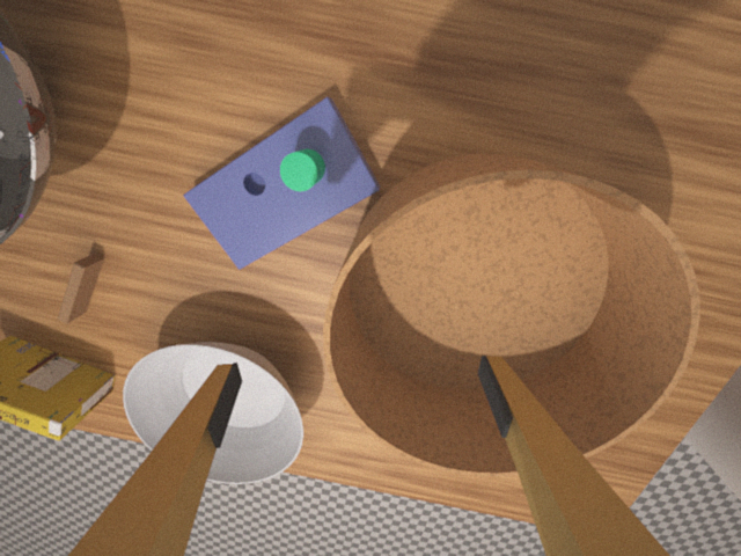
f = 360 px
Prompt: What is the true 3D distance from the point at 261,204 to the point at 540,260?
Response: 163 millimetres

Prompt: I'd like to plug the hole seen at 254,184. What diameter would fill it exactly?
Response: 12 millimetres

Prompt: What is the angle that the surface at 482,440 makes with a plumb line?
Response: 0 deg

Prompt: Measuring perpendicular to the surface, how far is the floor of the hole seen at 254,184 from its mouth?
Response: 8 millimetres

